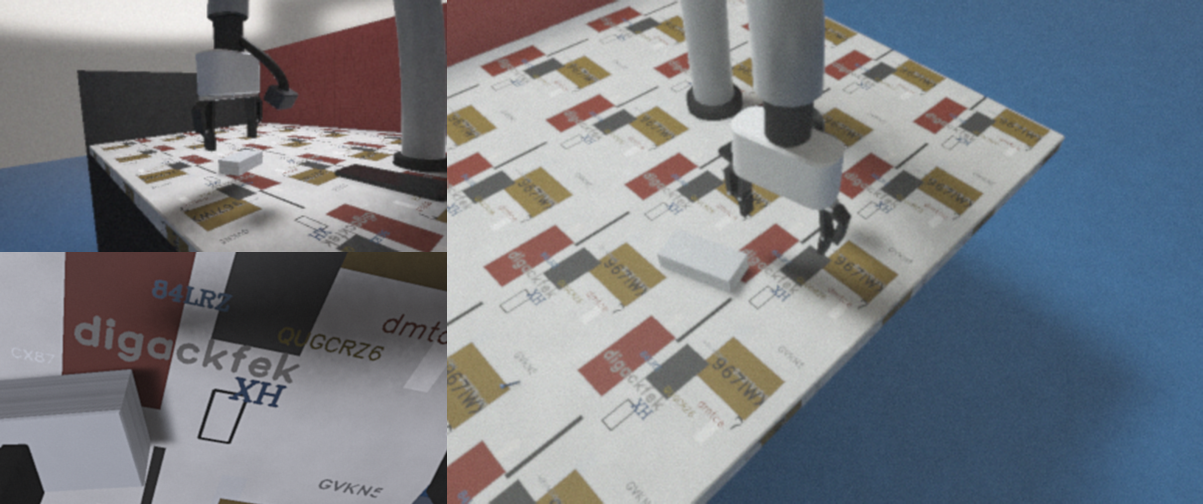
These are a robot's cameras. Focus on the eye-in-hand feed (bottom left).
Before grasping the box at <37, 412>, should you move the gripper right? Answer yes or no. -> No.
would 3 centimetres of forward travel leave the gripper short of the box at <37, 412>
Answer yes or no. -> Yes.
